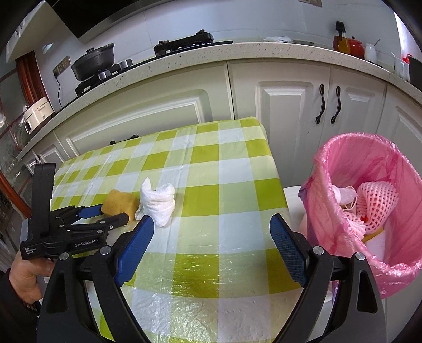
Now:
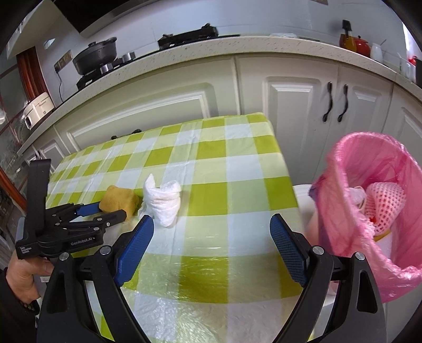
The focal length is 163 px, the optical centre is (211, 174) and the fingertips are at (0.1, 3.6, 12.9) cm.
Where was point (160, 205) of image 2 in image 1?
[155, 206]
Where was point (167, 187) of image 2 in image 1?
[162, 189]
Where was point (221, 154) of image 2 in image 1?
[214, 158]
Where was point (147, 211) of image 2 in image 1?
[144, 212]
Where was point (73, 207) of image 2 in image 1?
[75, 209]
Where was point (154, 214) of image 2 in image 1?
[150, 215]
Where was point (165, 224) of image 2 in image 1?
[160, 224]
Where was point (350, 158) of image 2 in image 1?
[340, 159]
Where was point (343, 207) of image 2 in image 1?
[326, 206]
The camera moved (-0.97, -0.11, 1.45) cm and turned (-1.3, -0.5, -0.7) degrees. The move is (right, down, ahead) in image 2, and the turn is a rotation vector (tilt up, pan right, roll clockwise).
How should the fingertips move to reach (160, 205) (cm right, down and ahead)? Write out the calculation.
Same point in image 1: (155, 206)
Lens distortion: small
Without the rotation = (155, 206) rotated by (1.3, 0.5, 0.7) degrees = (156, 201)
Parallax in x = 156 − 160 = -4 px, too small to triangulate
Depth ≈ 19.3 cm
Right of the camera ≈ -6.4 cm
Down from the camera ≈ 3.9 cm
From the fingertips = (right, down, depth) − fingertips = (-6.4, 3.9, 19.3) − (0.1, 3.6, 12.9) = (-6.5, 0.3, 6.4) cm
Is that point where the fingertips would close? no
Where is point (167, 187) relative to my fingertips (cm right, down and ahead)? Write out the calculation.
Same point in image 1: (162, 189)
Lens distortion: small
Without the rotation = (162, 189) rotated by (1.3, 0.5, 0.7) degrees = (163, 185)
Parallax in x = 163 − 167 = -4 px, too small to triangulate
Depth ≈ 20.1 cm
Right of the camera ≈ -5.6 cm
Down from the camera ≈ 1.7 cm
From the fingertips = (right, down, depth) − fingertips = (-5.6, 1.7, 20.1) − (0.1, 3.6, 12.9) = (-5.7, -1.9, 7.2) cm
Is that point where the fingertips would close? no
